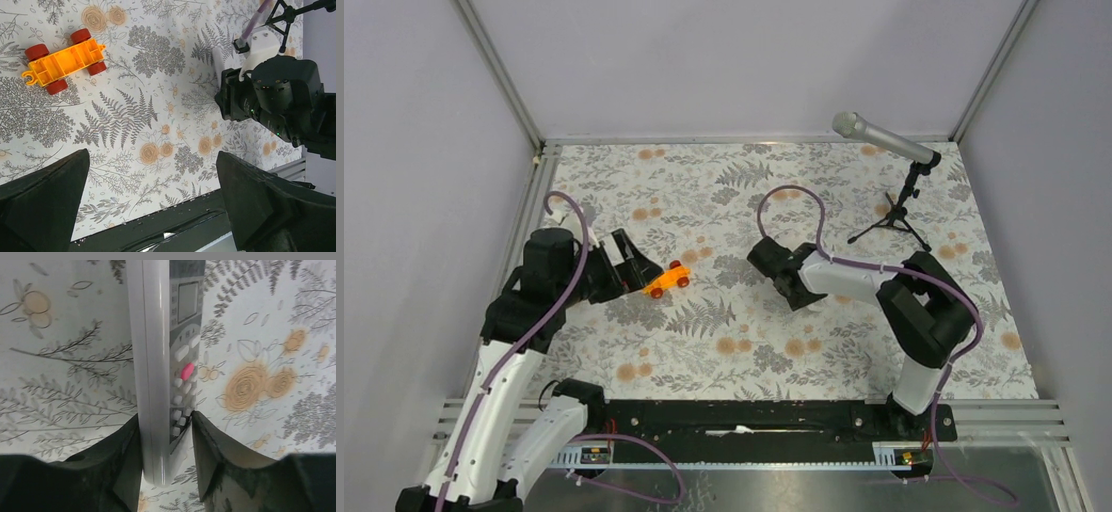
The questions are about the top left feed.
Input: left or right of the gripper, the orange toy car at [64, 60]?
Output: left
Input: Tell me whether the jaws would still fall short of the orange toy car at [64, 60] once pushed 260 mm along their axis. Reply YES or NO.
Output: NO
